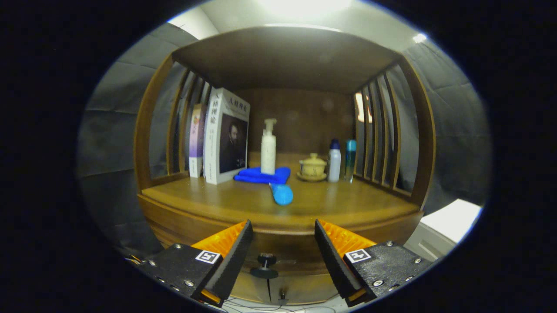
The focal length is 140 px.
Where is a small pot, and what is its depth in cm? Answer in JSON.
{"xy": [314, 164], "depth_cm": 35.9}
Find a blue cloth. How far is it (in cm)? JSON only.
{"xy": [250, 175], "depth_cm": 35.4}
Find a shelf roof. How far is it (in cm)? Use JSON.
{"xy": [266, 57], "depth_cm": 25.1}
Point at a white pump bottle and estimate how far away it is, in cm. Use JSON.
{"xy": [267, 138], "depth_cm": 38.4}
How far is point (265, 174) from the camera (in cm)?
34.6
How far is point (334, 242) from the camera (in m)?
0.09
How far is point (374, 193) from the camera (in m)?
0.25
